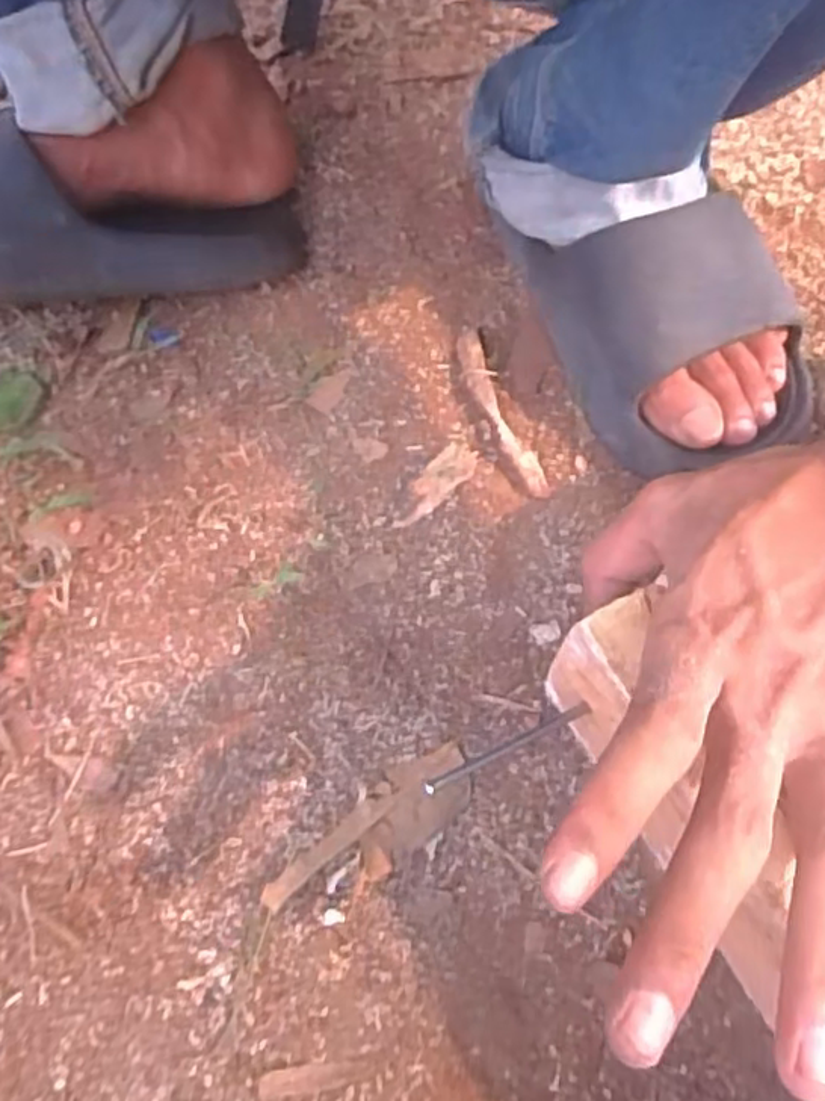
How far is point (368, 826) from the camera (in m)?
0.346
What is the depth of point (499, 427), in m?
0.439
